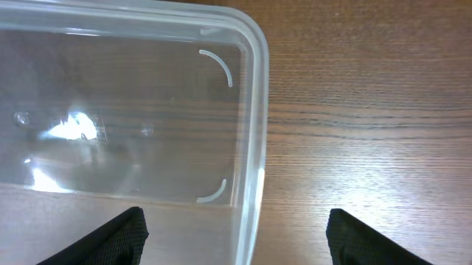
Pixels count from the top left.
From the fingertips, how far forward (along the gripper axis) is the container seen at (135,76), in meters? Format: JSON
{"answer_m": 0.136}
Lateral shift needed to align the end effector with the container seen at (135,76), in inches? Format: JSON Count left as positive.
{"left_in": 3.4}
